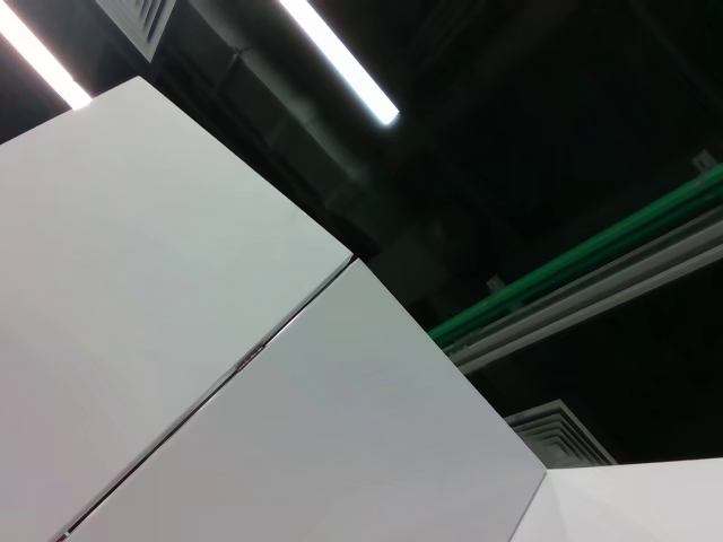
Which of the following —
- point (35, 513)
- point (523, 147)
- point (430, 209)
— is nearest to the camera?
point (35, 513)

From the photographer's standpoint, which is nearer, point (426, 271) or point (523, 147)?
point (523, 147)

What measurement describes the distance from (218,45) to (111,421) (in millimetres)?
2943

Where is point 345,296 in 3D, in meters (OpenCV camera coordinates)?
(-0.031, 0.029, 0.884)

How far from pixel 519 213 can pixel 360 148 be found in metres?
0.820

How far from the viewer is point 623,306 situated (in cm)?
239.3

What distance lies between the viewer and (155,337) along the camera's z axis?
764 mm

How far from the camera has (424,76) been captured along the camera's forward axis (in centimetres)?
281.1

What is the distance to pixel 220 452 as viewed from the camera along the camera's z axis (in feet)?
2.403

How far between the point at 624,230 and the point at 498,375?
0.946m

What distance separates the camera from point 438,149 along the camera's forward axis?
2.971 m

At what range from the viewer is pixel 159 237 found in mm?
825

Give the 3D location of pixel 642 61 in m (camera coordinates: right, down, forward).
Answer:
(0.893, -0.697, 2.263)

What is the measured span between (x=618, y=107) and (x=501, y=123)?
0.475 meters

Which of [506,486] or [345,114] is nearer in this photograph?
[506,486]

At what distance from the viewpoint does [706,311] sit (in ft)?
7.145

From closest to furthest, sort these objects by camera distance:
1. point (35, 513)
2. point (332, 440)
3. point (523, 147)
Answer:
1. point (35, 513)
2. point (332, 440)
3. point (523, 147)

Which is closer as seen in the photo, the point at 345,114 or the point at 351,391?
the point at 351,391

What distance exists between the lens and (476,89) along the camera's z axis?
270.3cm

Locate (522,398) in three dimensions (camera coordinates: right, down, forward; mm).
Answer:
(664, 539, 2979)

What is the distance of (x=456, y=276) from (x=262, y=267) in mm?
2522

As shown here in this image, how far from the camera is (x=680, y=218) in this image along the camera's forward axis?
86.84 inches

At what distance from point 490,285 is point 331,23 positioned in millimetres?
1372
